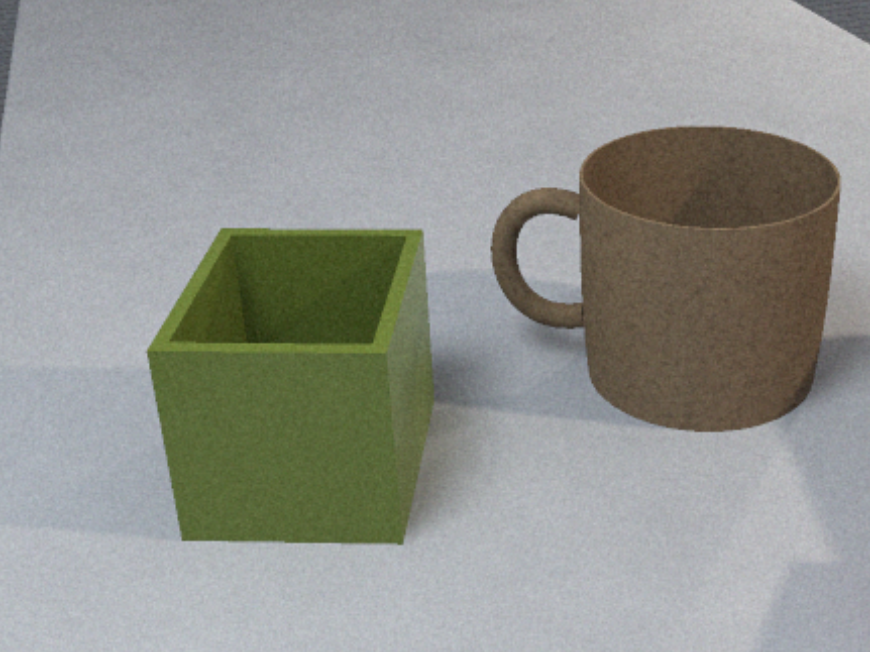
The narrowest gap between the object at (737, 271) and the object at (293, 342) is 0.04 meters.
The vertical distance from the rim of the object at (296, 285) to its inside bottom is 0.07 meters.
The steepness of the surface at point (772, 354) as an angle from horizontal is 87 deg.
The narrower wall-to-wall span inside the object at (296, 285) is 0.06 meters.
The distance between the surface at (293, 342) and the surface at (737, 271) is 0.17 meters.
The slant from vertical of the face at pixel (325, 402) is 0 deg.
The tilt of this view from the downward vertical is 60 deg.
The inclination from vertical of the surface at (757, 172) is 0 deg.
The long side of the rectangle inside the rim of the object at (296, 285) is 0.07 meters.
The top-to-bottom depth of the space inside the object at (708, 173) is 0.08 meters.
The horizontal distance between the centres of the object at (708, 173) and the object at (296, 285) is 0.15 meters.
